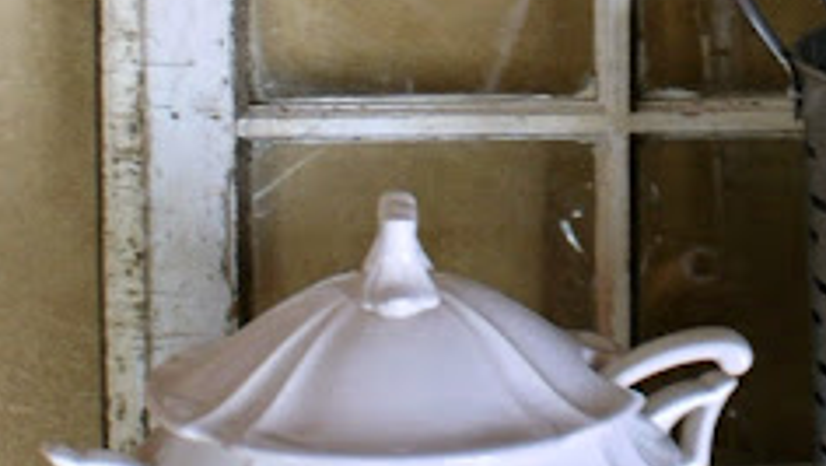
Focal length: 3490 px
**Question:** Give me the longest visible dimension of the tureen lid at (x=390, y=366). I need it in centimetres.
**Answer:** roughly 21.9 centimetres

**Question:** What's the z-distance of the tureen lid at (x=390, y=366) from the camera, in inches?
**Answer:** roughly 62.2 inches

